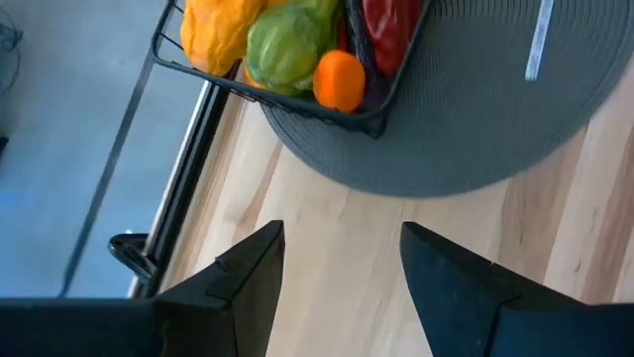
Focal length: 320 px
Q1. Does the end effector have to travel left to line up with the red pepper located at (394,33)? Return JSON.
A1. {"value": false}

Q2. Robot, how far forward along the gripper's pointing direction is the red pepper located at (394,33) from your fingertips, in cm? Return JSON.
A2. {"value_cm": 14.6}

